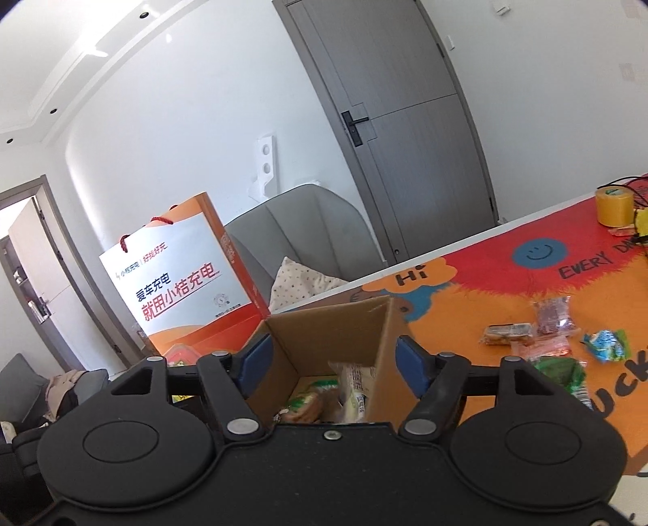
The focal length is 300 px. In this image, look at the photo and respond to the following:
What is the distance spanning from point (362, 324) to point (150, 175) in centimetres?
220.1

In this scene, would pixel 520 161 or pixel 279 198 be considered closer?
pixel 279 198

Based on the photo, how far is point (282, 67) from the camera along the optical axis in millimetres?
1568

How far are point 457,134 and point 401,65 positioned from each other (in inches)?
22.42

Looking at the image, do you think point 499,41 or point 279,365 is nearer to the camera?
point 279,365

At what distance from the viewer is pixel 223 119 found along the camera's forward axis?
170.9cm

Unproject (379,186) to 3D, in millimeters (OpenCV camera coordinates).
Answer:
(299, -508, 1860)

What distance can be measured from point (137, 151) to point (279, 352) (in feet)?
7.283

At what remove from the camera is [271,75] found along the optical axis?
5.211ft

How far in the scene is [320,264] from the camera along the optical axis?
0.991 metres

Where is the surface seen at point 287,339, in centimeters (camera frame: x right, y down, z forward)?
(-5.2, 8.4, 33.8)

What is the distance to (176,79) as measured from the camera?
1.582 meters

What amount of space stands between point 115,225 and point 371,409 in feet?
8.653

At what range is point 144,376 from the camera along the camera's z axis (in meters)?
0.077

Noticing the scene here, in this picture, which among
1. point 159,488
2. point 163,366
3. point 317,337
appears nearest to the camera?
point 159,488

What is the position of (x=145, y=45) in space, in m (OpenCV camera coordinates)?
(-1.384, -1.633, 1.448)

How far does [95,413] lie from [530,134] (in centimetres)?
153.8

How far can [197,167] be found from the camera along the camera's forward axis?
6.032ft

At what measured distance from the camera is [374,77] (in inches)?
62.01

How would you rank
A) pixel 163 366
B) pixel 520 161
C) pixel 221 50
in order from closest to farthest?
pixel 163 366 → pixel 520 161 → pixel 221 50

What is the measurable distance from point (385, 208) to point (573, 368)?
1.826 m

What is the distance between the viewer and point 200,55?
59.71 inches

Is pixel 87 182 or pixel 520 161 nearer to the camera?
pixel 520 161
